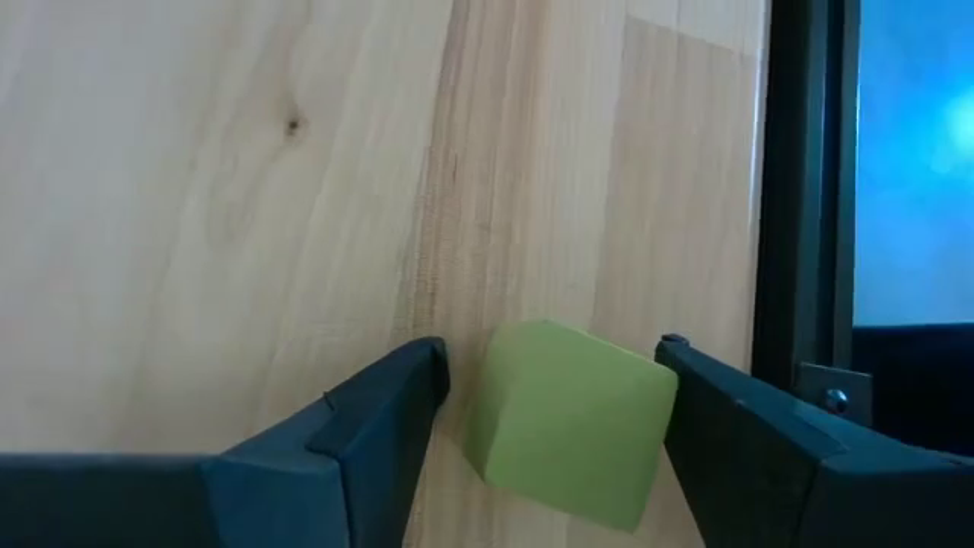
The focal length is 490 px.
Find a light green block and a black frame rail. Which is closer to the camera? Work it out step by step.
Light green block: pixel (571, 423), depth ~ 8.3 cm
Black frame rail: pixel (799, 183), depth ~ 13.6 cm
Comparison: 8.3 < 13.6
Answer: light green block
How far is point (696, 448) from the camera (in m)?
0.081
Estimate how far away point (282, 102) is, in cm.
10.4
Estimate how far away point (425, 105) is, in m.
0.113
